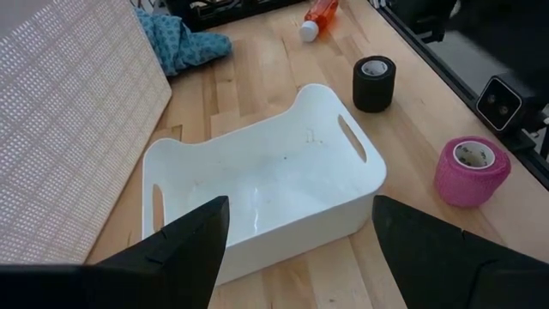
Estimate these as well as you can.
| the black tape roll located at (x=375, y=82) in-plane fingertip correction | 10.2 cm to the right / 2.7 cm up. |
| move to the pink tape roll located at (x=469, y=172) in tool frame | 14.6 cm to the right / 3.3 cm down / 11.0 cm forward. |
